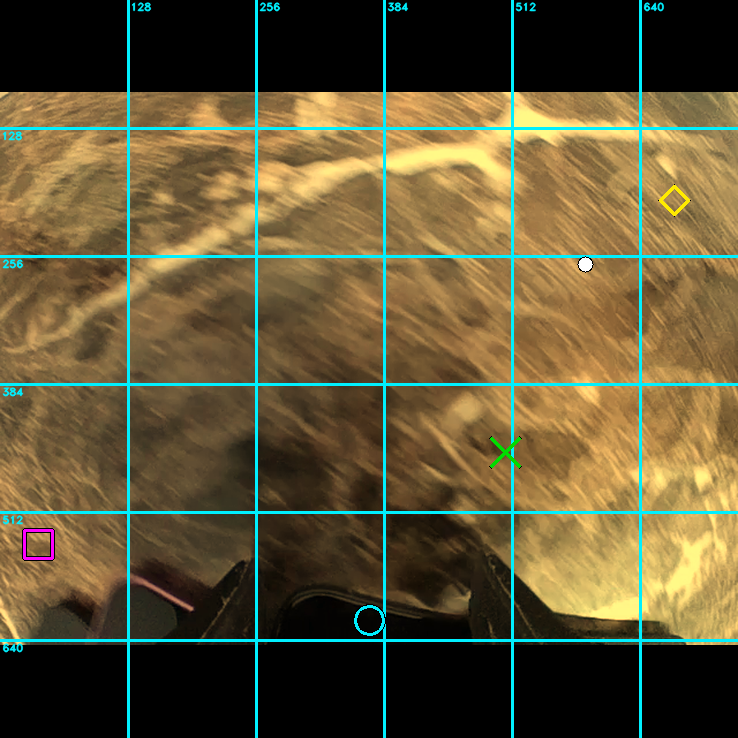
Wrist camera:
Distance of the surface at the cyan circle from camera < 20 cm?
yes
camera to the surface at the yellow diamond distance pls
10.1 cm
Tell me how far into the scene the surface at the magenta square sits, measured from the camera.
9.7 cm
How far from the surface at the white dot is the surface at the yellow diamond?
5.5 cm
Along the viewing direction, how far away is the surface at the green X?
9.7 cm
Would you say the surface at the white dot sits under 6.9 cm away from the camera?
no
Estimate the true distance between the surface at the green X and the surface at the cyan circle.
6.0 cm
